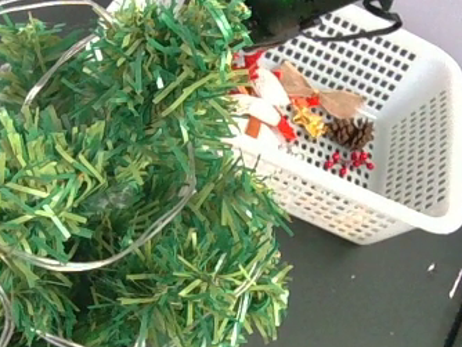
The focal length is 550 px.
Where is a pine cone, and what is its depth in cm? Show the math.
Pixel: (354, 134)
Endpoints: (328, 134), (372, 134)
Apparent size = 372 - 328 = 44 px
Real size: about 4.7 cm
Distance = focal length * real size / apparent size = 550 * 4.7 / 44 = 58.8 cm
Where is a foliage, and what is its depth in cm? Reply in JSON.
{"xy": [62, 179], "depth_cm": 18.6}
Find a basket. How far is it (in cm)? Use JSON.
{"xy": [415, 188], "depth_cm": 52.6}
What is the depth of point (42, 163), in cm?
17.9
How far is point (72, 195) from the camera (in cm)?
18.7
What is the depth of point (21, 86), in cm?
23.7
